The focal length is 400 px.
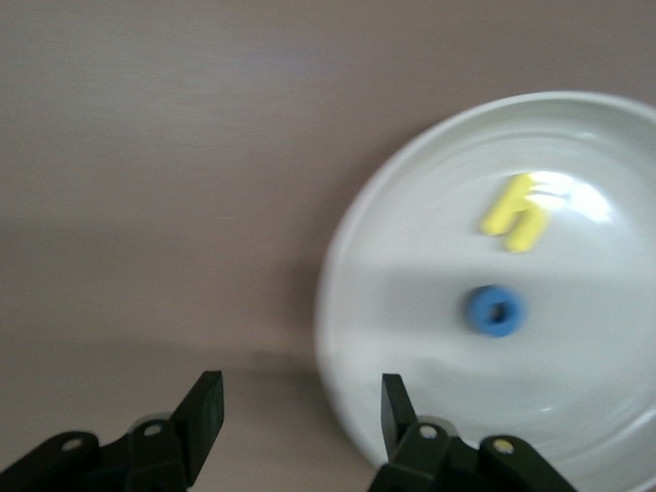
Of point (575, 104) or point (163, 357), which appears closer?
point (575, 104)

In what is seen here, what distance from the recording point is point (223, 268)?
200 millimetres

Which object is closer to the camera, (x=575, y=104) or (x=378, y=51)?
(x=575, y=104)

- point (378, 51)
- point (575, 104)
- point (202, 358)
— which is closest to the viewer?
point (575, 104)

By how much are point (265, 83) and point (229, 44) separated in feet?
0.081

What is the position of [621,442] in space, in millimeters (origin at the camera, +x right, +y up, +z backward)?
(148, -99, -200)

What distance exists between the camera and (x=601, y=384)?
203 millimetres

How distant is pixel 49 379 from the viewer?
20.9cm

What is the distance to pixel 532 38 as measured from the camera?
183 mm

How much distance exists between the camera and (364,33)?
0.184m

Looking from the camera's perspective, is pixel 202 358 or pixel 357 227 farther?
pixel 202 358

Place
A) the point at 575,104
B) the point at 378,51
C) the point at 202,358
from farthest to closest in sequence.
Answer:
the point at 202,358, the point at 378,51, the point at 575,104

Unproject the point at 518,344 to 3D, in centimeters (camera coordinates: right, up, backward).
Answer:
(9.6, -5.0, -20.1)

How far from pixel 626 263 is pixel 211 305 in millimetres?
209

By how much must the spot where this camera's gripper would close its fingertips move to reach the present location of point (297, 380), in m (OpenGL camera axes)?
(-0.007, -0.010, -0.045)

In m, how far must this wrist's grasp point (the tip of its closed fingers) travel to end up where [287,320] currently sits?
0.047

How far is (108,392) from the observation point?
0.210 meters

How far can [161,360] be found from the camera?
20.8cm

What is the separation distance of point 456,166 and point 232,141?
0.352ft

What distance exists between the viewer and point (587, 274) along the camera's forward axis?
195mm

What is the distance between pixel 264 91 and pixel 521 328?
0.173 meters

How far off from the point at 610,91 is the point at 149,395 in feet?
0.909

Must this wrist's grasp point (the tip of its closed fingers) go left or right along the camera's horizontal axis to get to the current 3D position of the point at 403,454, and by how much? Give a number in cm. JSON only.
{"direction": "right", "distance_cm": 3.0}

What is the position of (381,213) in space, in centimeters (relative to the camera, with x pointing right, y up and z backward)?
(2.3, 1.6, -18.2)

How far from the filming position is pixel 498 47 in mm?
184

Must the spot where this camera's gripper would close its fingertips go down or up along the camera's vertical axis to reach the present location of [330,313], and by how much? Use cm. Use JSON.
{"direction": "up", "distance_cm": 3.0}

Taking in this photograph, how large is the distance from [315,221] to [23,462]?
137mm
